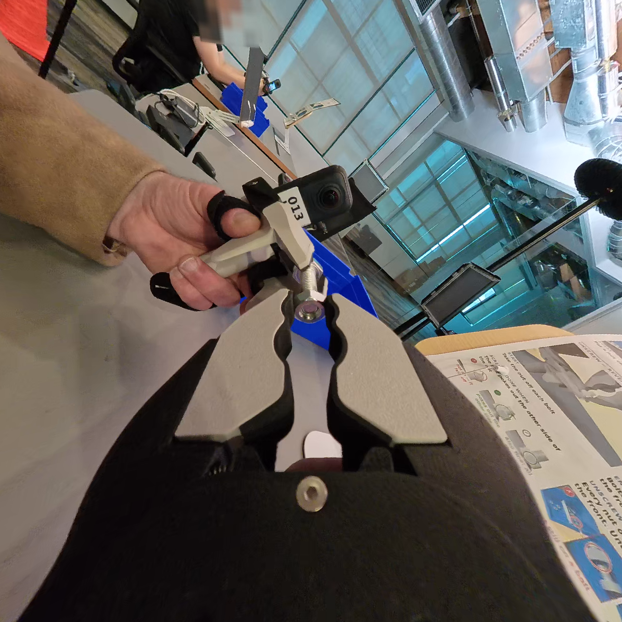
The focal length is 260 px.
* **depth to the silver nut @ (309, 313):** 0.136 meters.
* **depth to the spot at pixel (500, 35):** 2.530 meters.
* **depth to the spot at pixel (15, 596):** 0.130 meters.
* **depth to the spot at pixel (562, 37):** 2.145 meters.
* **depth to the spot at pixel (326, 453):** 0.342 meters.
